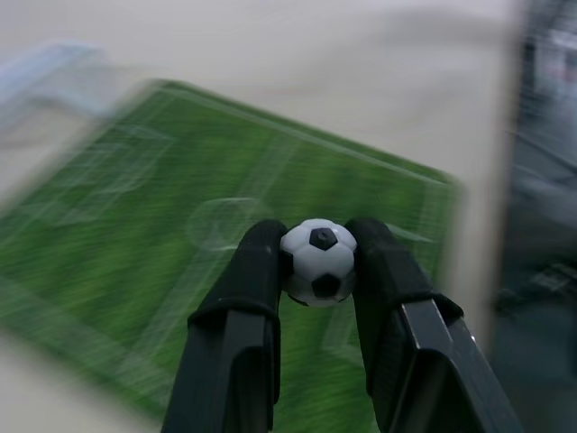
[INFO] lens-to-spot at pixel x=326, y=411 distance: 5.8 in.
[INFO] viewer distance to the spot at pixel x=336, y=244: 3.3 in.
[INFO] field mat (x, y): x=135, y=253
